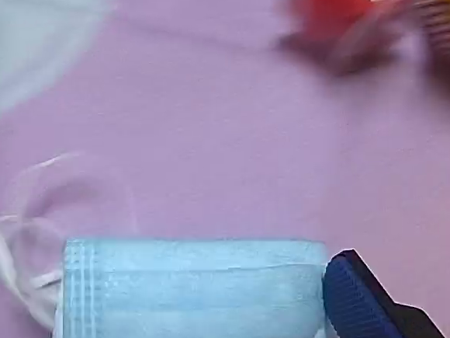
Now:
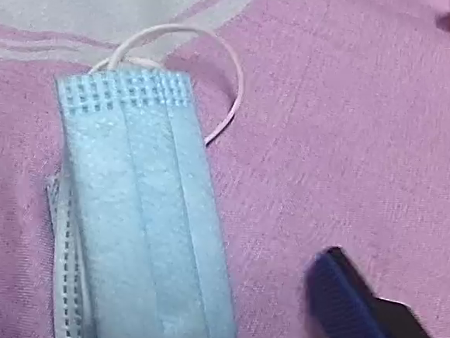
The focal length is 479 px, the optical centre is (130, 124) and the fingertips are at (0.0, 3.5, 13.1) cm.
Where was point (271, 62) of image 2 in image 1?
[80, 120]
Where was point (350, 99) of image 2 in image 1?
[152, 147]
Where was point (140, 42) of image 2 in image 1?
out of view
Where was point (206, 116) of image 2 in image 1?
[7, 182]
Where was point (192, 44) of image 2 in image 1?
[10, 114]
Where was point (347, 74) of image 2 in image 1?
[156, 121]
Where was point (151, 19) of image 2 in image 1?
out of view
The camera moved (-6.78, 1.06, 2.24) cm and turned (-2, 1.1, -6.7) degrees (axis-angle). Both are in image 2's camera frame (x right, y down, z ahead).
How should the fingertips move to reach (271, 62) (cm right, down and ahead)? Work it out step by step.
Same point in image 1: (80, 120)
Lens distortion: small
Without the rotation = (80, 120) rotated by (2, -1.1, 6.7) degrees = (72, 97)
Disparity in x = 72 - 271 = -199 px
Pixels from centre = 72 - 130 = -58 px
Depth = (focal length · move right - pixels from centre · move ahead) / disparity = (479 · (-6.78) - (-58) · 2.24) / (-199) = (-3247.62 - (-129.92)) / (-199) = -3117.7 / (-199) = 15.7 cm
Right of the camera ≈ 4.8 cm
Down from the camera ≈ -2.1 cm
Offset = (right, down, depth) - fingertips = (4.8, -2.1, 15.7) - (0.0, 3.5, 13.1) = (4.8, -5.6, 2.6) cm
Would the fingertips close on that exact spot? no
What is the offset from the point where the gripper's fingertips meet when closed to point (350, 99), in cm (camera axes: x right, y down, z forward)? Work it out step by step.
Same point in image 1: (152, 147)
Lens distortion: too large to triangulate
Estimated depth ≈ 14.5 cm
Right of the camera ≈ 7.2 cm
Down from the camera ≈ -0.8 cm
Offset = (right, down, depth) - fingertips = (7.2, -0.8, 14.5) - (0.0, 3.5, 13.1) = (7.2, -4.3, 1.4) cm
Would the fingertips close on that exact spot? no
